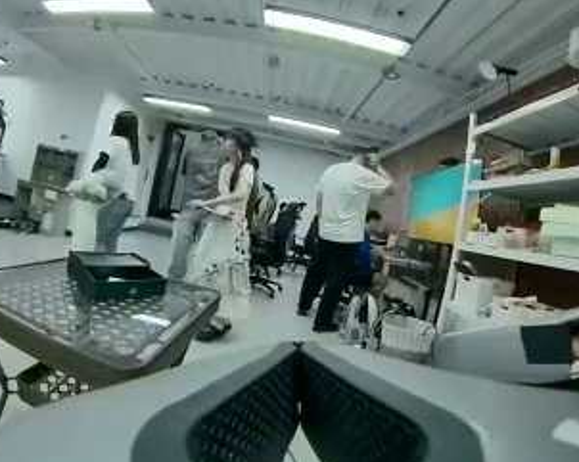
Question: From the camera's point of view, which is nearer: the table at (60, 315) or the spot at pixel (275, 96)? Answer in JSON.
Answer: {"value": "table at (60, 315)"}

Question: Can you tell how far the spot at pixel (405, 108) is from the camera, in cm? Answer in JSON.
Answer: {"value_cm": 392.7}

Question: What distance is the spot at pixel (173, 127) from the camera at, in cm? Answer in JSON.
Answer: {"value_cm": 562.5}

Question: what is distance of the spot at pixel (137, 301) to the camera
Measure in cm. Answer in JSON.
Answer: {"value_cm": 81.7}

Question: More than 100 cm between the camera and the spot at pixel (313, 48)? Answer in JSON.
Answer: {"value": true}

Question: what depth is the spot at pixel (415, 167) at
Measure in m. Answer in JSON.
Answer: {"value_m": 4.116}

